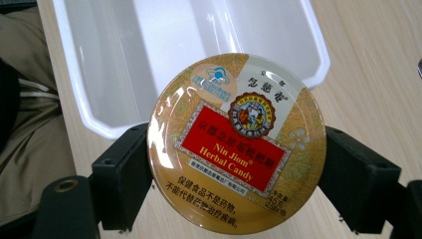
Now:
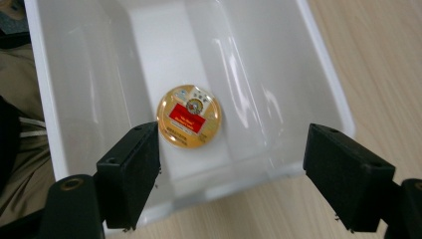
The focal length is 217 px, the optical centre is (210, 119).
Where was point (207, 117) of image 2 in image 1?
moved
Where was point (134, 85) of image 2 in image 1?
[133, 42]
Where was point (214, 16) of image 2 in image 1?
out of view
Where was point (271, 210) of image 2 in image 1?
hidden
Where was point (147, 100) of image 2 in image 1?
[146, 56]
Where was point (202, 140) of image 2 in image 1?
moved
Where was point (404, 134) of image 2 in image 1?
[380, 94]
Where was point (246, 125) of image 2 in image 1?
hidden
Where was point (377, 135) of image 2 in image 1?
[356, 95]
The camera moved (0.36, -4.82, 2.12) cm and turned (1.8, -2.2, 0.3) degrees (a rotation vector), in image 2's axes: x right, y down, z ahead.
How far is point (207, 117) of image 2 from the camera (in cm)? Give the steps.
Same point in image 1: it moved, so can't triangulate
Depth ≈ 24.3 cm
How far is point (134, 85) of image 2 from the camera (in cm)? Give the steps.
Same point in image 1: (133, 42)
Lens distortion: small
Corrected for the turn = (133, 42) rotated by (-1.8, 2.2, -0.3) degrees = (143, 51)
Parallax in y = 51 - 85 = -34 px
Pixels from centre = 51 - 119 = -68 px
Depth = (focal length × move down - pixels from centre × move ahead) / parallax = (217 × (-4.82) - (-68) × 2.12) / (-34) = (-1045.94 - (-144.16)) / (-34) = -901.78 / (-34) = 26.5 cm
